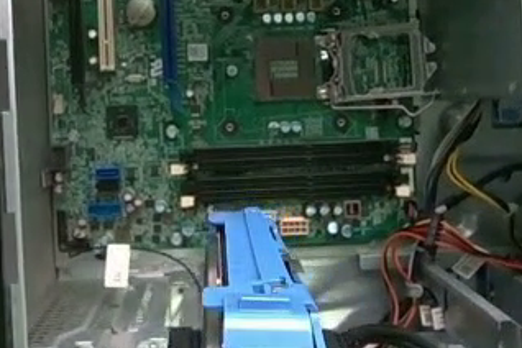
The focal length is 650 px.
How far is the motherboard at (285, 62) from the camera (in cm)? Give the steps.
Physical size ≈ 24.5 cm
Endpoints: (50, 68), (426, 60)
Size in the image = √((426 − 50)² + (68 − 60)²) = 376 px
Depth = focal length × physical size / size in the image = 650 × 24.5 / 376 = 42.4 cm
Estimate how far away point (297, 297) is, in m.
0.144
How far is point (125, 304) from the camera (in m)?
0.377
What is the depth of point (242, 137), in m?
0.435
